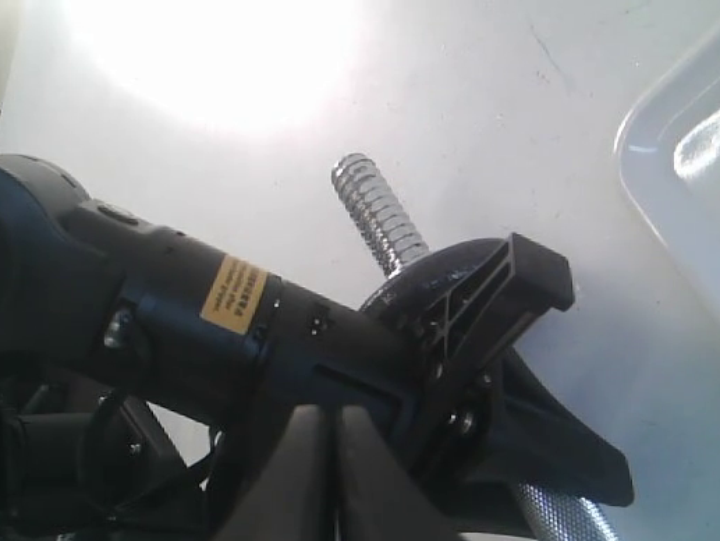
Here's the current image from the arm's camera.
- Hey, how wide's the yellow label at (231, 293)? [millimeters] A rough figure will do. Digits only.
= 15
